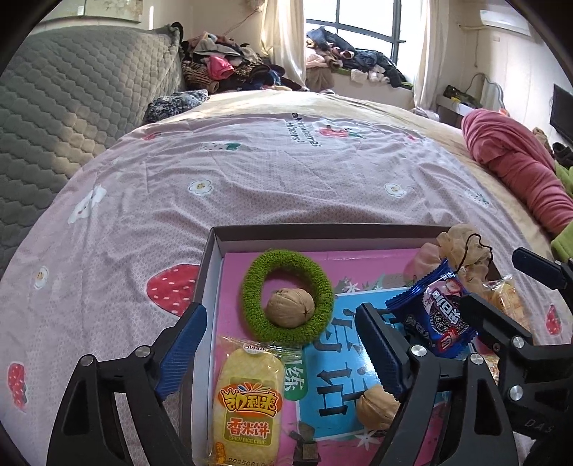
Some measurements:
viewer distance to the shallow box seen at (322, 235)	20.5cm
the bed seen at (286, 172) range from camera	30.3cm
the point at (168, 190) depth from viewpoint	27.2cm
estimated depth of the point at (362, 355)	14.5cm
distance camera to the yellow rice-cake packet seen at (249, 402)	10.1cm
